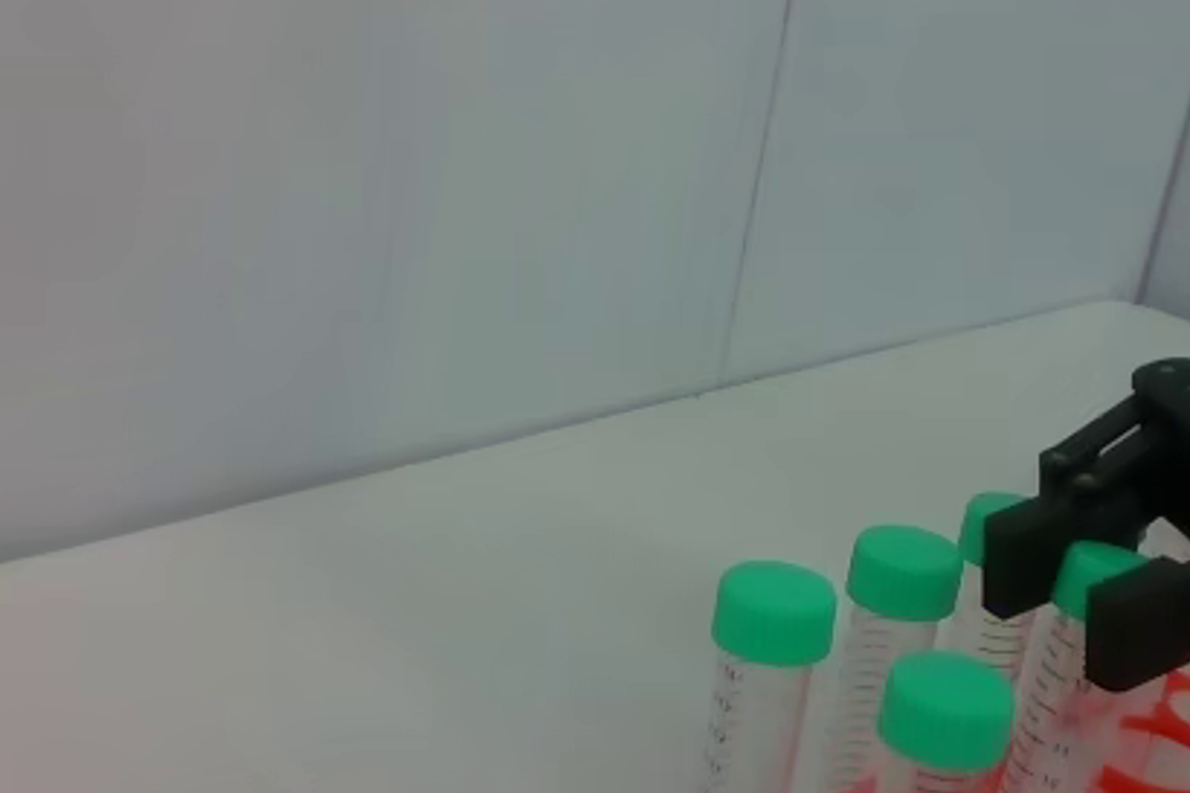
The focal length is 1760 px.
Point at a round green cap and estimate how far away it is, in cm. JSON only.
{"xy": [947, 710], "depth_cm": 27.6}
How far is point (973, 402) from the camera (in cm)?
80.2
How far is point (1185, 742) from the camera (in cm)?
42.1
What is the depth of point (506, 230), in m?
0.625
